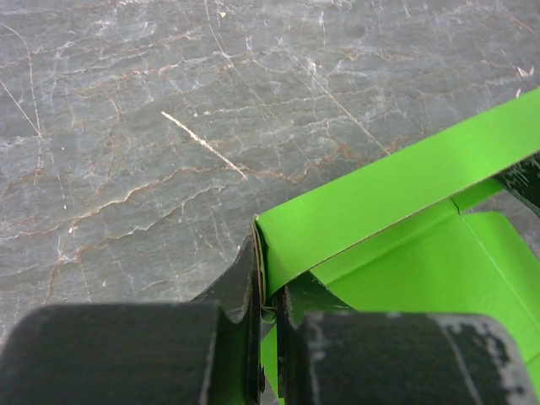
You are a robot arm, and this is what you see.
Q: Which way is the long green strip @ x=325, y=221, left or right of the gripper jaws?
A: right
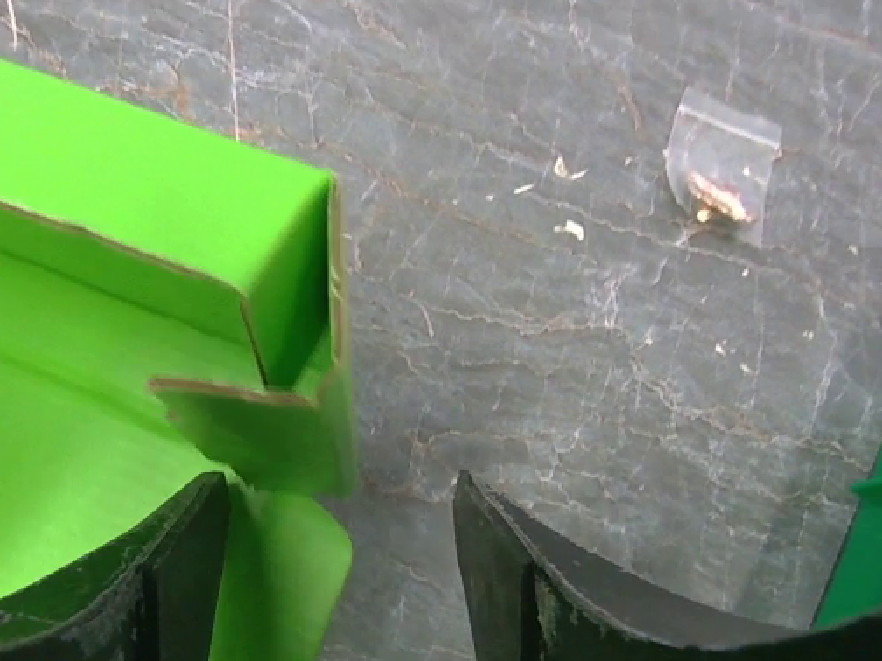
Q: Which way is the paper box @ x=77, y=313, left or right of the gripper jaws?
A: left
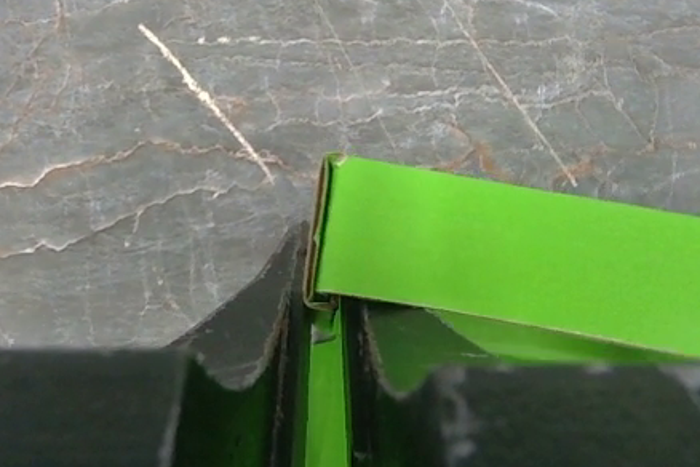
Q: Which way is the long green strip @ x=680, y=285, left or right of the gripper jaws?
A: right
